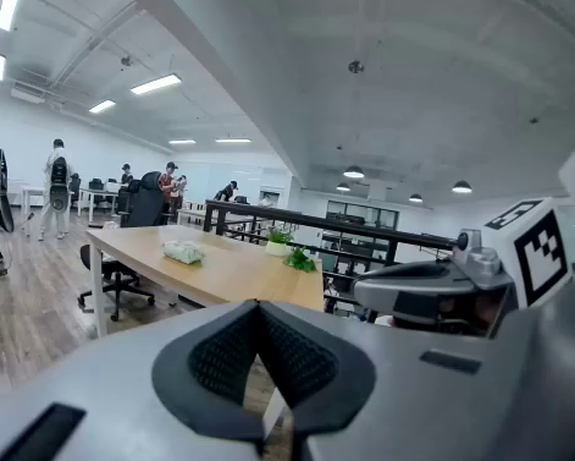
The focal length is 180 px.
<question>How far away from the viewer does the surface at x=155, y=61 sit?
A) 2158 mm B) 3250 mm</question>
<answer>A)</answer>
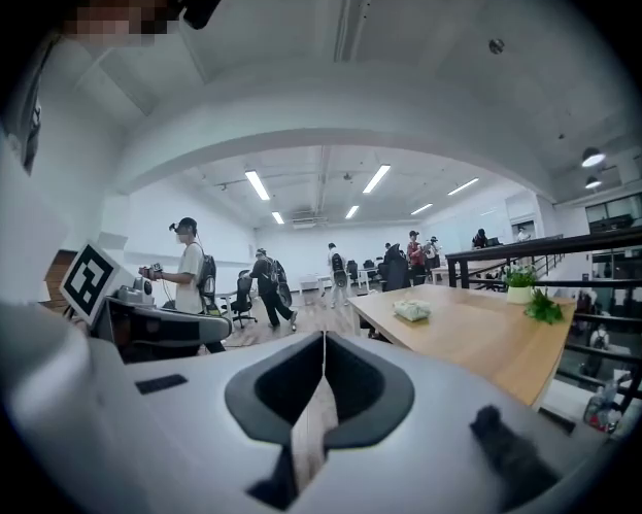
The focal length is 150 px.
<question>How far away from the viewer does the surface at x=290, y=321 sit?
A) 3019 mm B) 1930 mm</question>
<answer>A)</answer>
